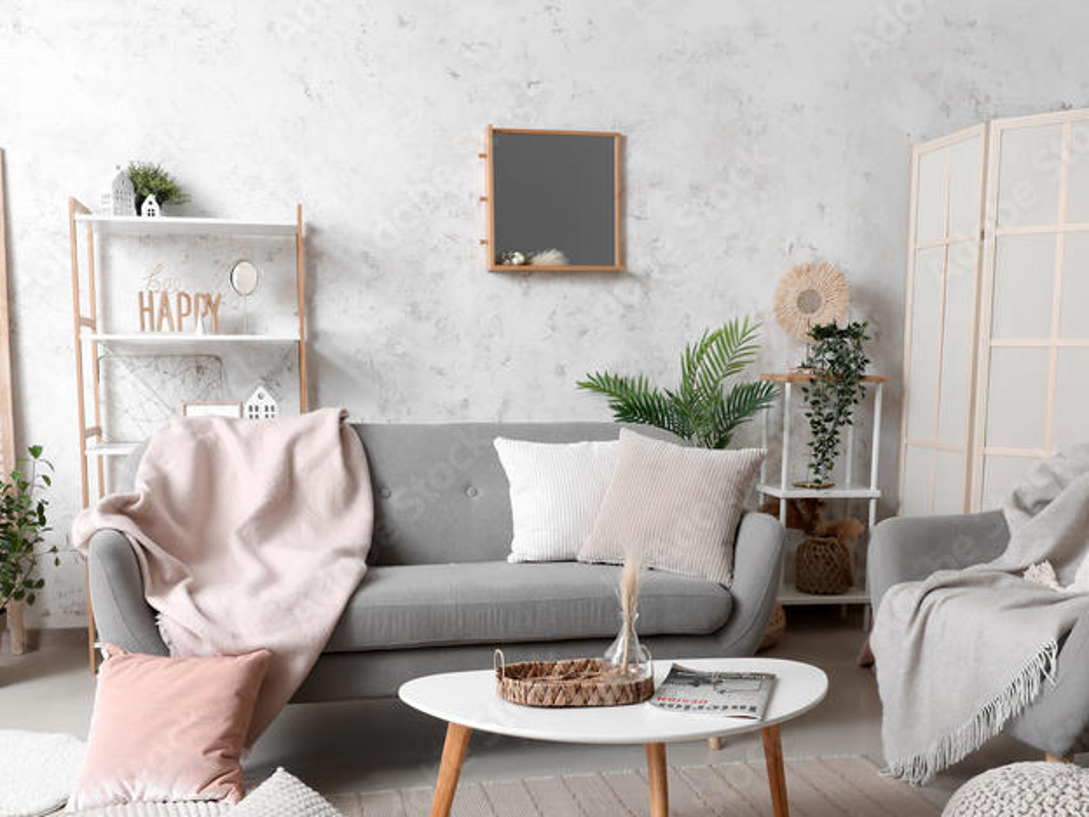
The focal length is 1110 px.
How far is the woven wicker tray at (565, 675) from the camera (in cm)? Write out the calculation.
Edges: (495, 677), (654, 688)
True size ≈ 29.4 cm
Size in the image = √((654 − 495)² + (688 − 677)²) = 159 px
Depth = focal length × true size / size in the image = 1110 × 29.4 / 159 = 205.2 cm
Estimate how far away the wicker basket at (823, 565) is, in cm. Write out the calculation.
Edges: (826, 535), (826, 595)
True size ≈ 22.8 cm
Size in the image = 595 − 535 = 60 px
Depth = focal length × true size / size in the image = 1110 × 22.8 / 60 = 421.8 cm
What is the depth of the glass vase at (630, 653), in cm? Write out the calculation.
Edges: (627, 618), (627, 681)
True size ≈ 12.3 cm
Size in the image = 681 − 618 = 63 px
Depth = focal length × true size / size in the image = 1110 × 12.3 / 63 = 216.7 cm
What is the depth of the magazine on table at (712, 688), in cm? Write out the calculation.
Edges: (657, 685), (770, 697)
True size ≈ 21.5 cm
Size in the image = √((770 − 657)² + (697 − 685)²) = 114 px
Depth = focal length × true size / size in the image = 1110 × 21.5 / 114 = 209.3 cm
